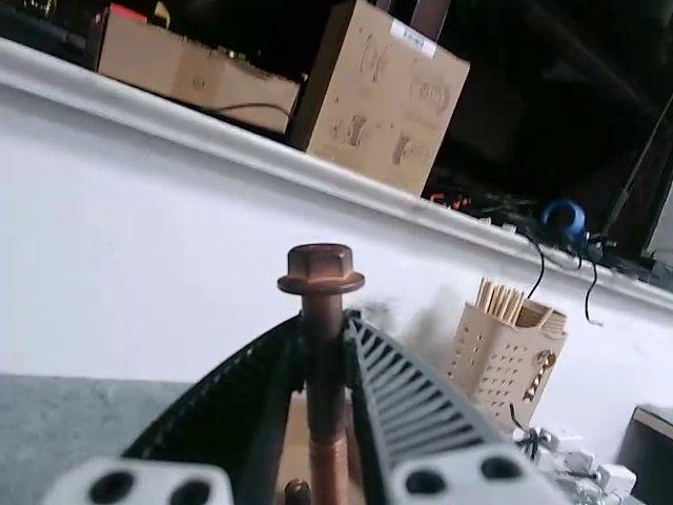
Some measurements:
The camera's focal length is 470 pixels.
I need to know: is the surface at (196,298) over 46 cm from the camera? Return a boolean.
true
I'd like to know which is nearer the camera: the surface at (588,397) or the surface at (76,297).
the surface at (76,297)
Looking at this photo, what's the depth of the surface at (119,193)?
53.7 cm
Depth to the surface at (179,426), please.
9.1 cm
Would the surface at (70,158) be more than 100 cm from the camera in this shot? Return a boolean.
false
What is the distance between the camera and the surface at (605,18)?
121.4 cm
